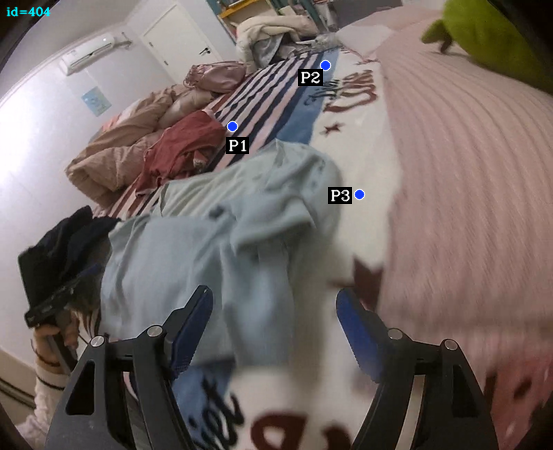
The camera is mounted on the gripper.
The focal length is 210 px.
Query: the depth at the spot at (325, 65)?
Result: approximately 532 millimeters
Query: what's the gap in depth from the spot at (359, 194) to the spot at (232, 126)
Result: approximately 319 millimeters
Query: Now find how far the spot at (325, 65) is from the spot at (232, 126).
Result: approximately 401 millimeters
